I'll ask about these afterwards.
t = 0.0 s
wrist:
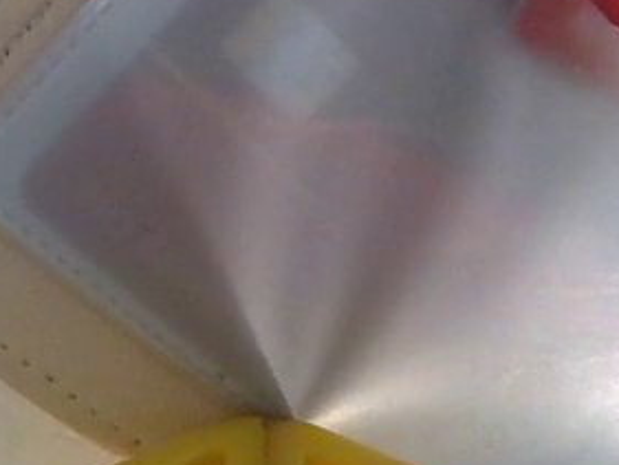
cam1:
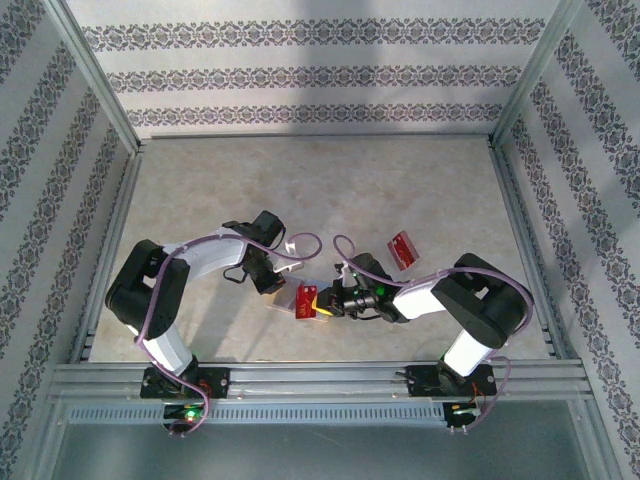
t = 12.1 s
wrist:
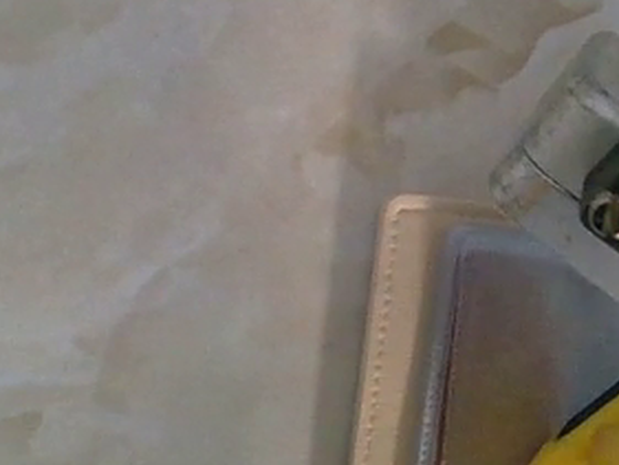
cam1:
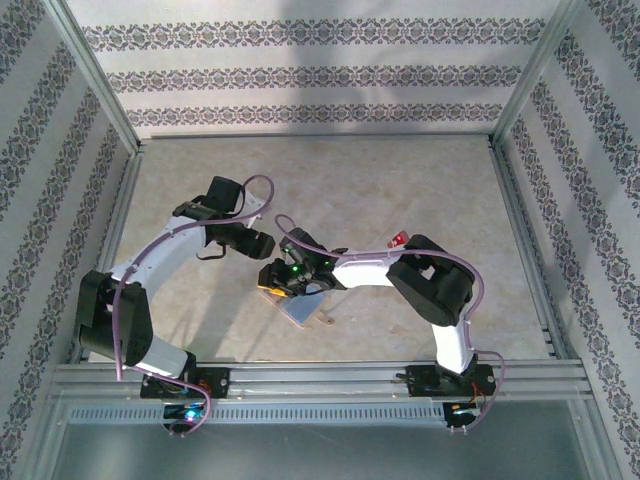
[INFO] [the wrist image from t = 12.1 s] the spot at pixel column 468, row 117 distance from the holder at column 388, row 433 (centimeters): 7.7
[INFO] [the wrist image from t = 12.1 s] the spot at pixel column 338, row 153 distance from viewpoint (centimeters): 20.1
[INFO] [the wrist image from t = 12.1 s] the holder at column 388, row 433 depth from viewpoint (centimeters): 21.0
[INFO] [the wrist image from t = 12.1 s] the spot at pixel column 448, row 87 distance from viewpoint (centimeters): 20.6
